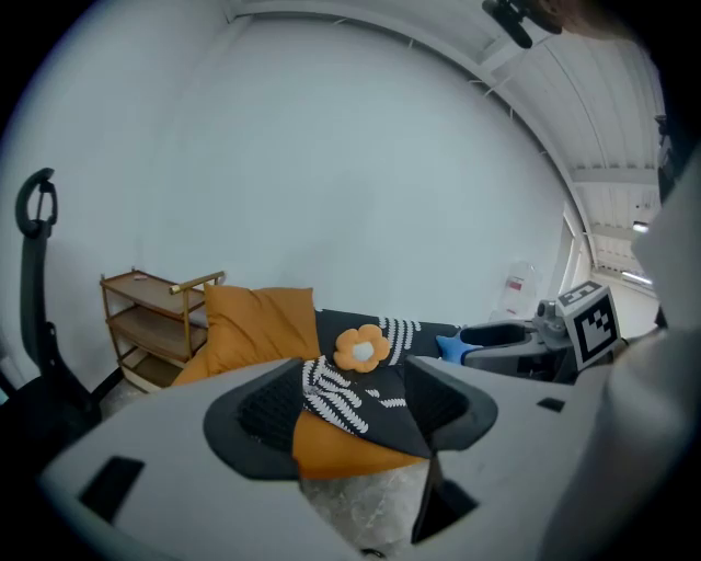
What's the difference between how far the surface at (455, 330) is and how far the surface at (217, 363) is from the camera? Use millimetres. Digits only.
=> 650
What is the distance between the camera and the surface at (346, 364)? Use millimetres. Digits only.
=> 849
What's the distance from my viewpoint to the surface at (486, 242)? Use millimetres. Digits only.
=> 1084
